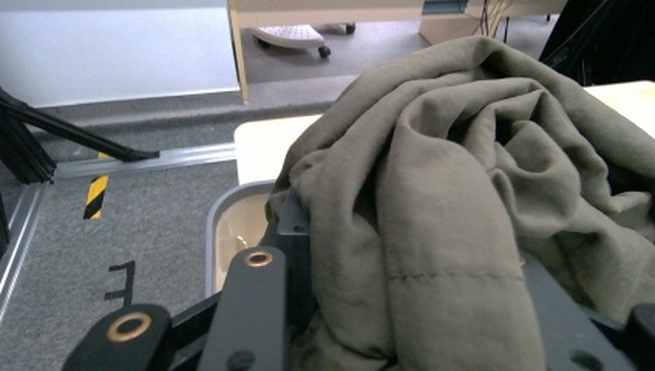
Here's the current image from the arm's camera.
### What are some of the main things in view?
Fabric, gripper, bin, table, carpet, chair base

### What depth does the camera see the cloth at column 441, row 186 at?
The depth is 6.9 centimeters.

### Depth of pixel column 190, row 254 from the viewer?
Maybe 100.9 centimeters.

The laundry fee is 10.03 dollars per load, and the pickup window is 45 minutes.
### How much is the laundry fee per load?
10.03 dollars

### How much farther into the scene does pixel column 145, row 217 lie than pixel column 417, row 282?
Approximately 103.0 centimeters.

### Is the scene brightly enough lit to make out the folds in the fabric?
Yes, it is well lit

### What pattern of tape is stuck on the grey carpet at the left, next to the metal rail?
Black and yellow stripes

